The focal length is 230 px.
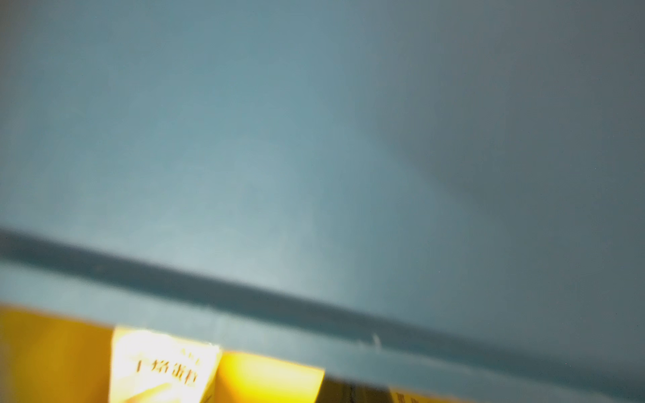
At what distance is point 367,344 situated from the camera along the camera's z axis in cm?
3.8

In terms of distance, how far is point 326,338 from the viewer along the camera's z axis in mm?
38
